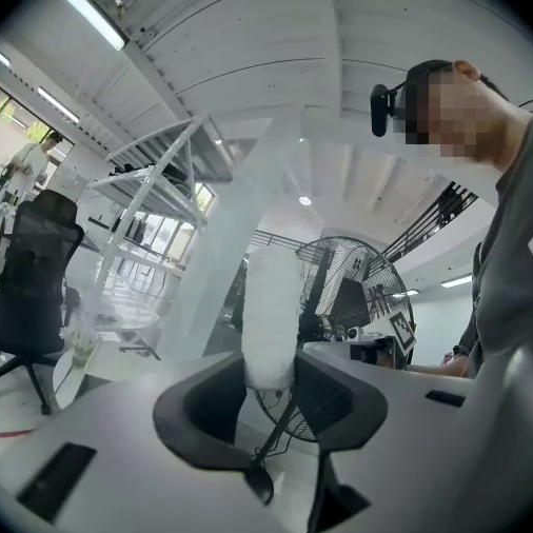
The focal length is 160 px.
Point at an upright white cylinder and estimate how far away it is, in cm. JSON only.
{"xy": [273, 306], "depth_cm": 9.8}
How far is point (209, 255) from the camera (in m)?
0.911
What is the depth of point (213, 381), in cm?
6.8
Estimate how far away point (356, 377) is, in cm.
6.4
